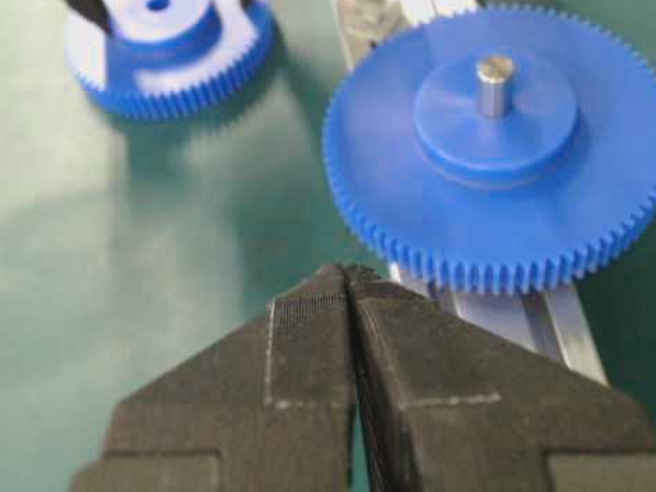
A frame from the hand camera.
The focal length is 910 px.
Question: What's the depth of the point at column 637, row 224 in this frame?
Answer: About 289 mm from the camera.

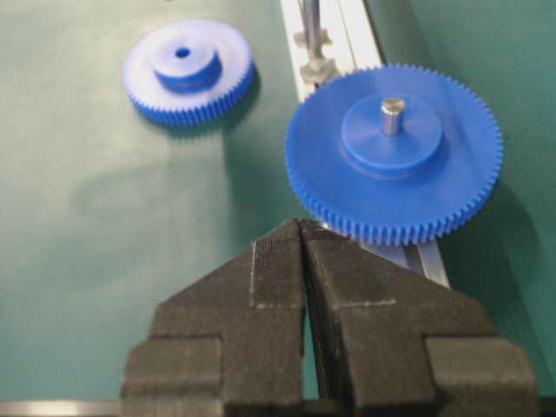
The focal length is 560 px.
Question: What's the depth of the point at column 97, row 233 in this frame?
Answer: About 361 mm from the camera.

